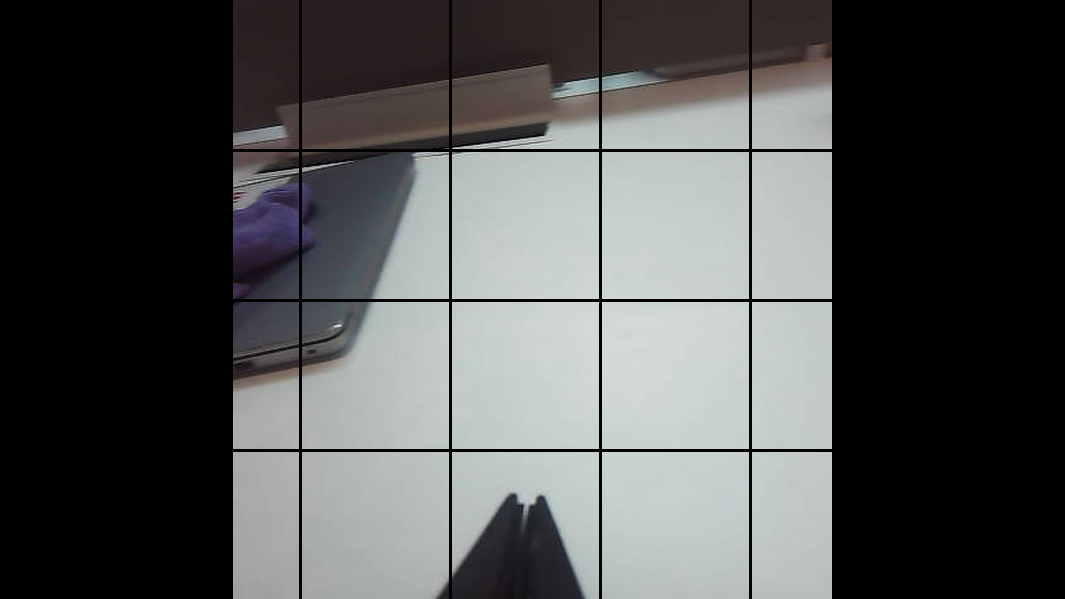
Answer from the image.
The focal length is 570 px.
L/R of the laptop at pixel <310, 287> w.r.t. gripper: Left
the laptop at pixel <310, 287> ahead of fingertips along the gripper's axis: 27.9 centimeters
